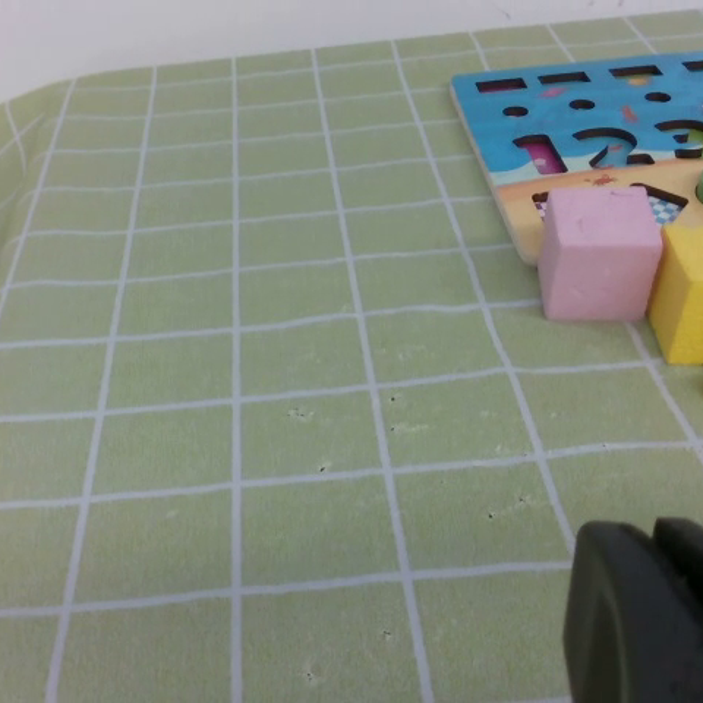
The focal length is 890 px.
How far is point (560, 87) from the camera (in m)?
0.50
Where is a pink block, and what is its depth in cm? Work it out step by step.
Location: (601, 249)
Opposite edges: (600, 188), (600, 318)
Size in the image = 318 - 188 = 130 px
Actual size: about 5.0 cm
Depth = focal length * actual size / size in the image = 890 * 5.0 / 130 = 34.2 cm
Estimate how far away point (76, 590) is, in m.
0.27
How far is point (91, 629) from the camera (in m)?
0.26
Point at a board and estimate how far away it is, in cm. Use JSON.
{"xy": [643, 120], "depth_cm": 45.9}
